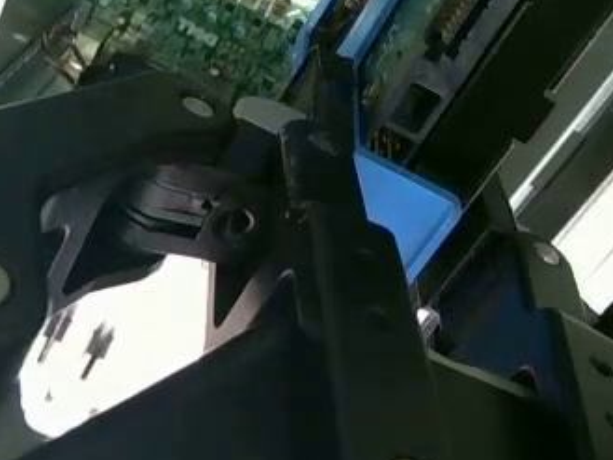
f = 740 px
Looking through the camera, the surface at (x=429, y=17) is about 12.3 centimeters away.
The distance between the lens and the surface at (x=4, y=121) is 8.9 centimeters.
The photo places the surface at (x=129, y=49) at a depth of 46.2 centimeters.
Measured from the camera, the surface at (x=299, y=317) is 8.4 centimeters away.
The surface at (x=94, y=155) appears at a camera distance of 9.0 centimeters.
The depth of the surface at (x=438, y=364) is 8.8 centimeters.
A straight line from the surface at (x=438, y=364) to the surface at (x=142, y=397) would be 3.5 centimeters long.
